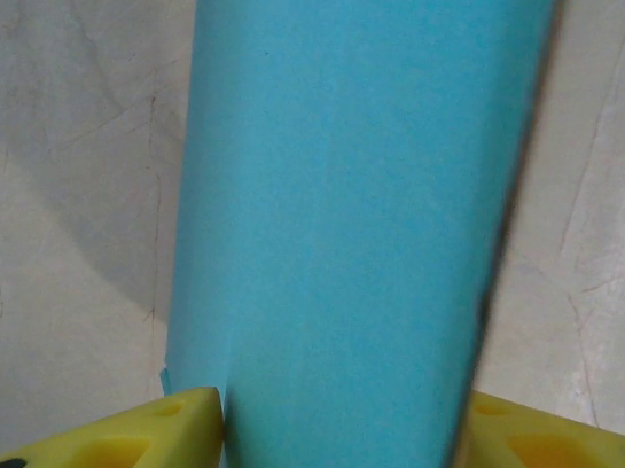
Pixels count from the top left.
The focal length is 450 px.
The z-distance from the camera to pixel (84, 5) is 21.6 centimetres.
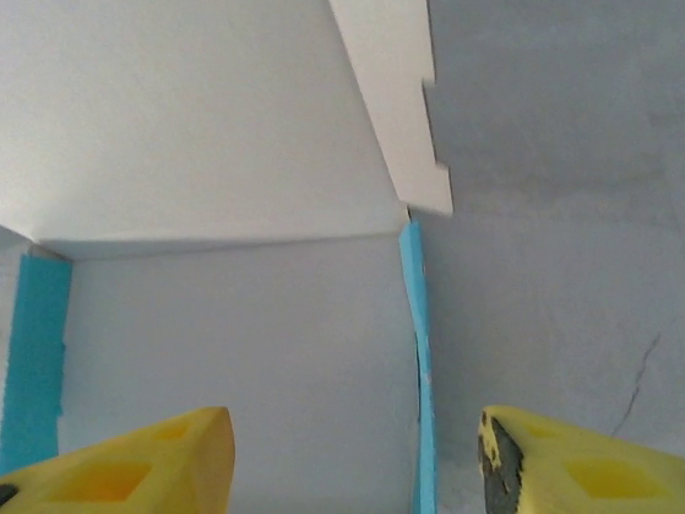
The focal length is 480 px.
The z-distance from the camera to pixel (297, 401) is 23.3 centimetres.
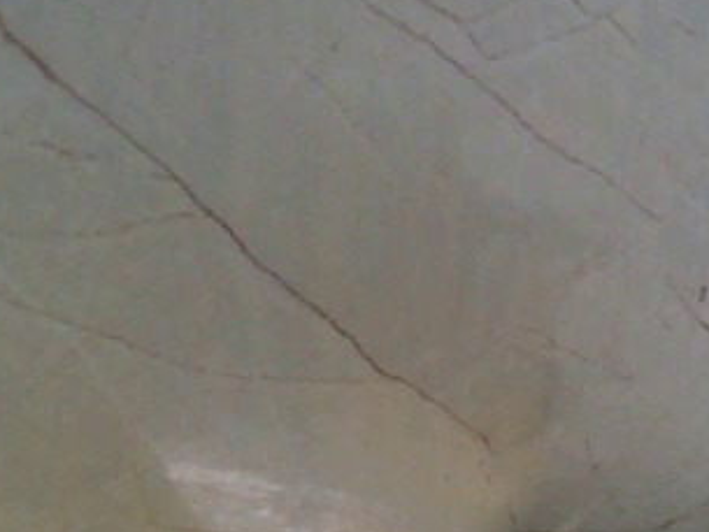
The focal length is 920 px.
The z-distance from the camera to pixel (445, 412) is 8.5 centimetres.
